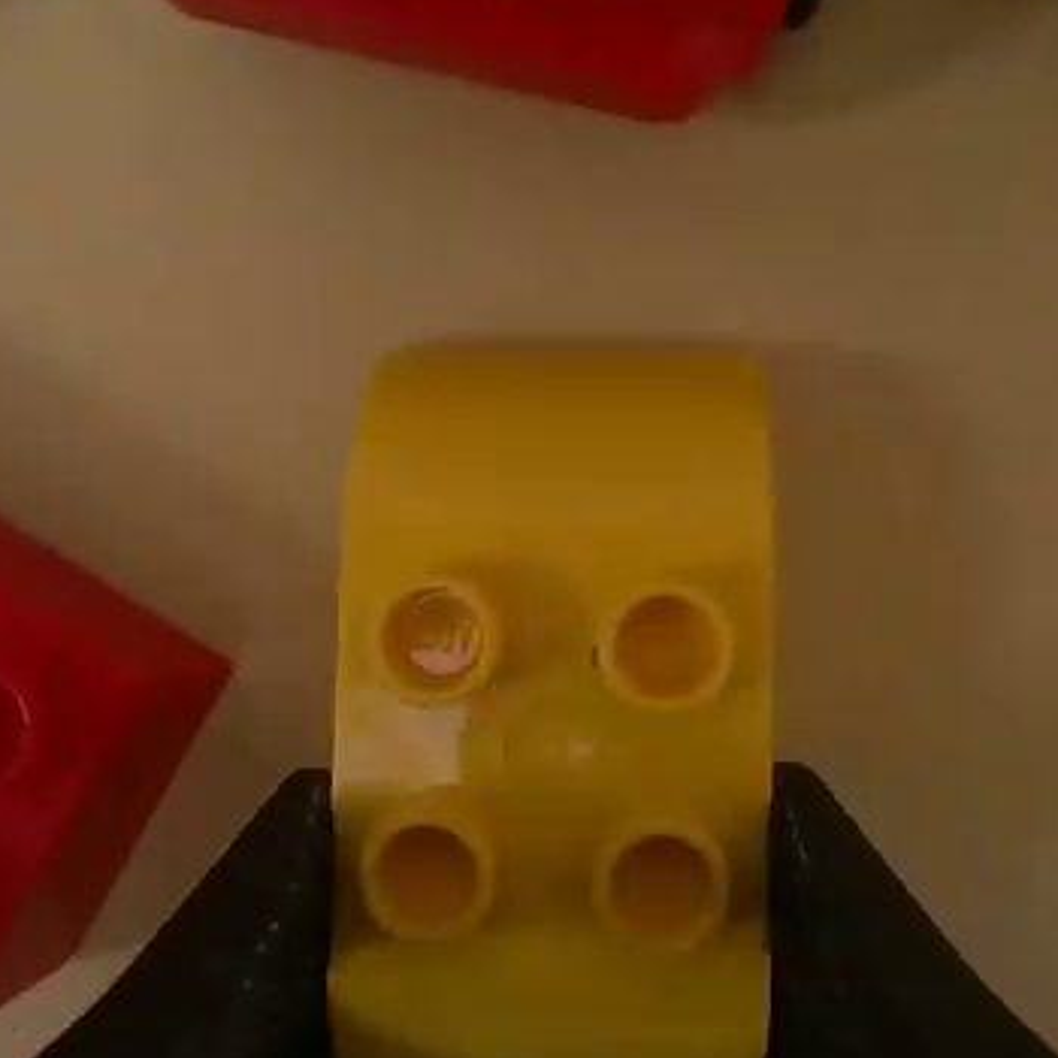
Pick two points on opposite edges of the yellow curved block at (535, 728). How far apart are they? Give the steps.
Physical span ≈ 3.1 cm
Endpoints: (338, 725), (770, 733)
Span in pixels = sqrt((770 - 338)^2 + (733 - 725)^2) = 432 px
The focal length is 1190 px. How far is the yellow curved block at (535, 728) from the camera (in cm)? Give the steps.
Distance = focal length * physical span / span in pixels = 1190 * 3.1 / 432 = 8.5 cm
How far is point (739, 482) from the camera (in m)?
0.088
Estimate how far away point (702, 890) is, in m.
0.082
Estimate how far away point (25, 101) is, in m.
0.120
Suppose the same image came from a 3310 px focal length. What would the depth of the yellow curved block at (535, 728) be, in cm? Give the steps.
Distance = focal length * physical span / span in pixels = 3310 * 3.1 / 432 = 23.8 cm
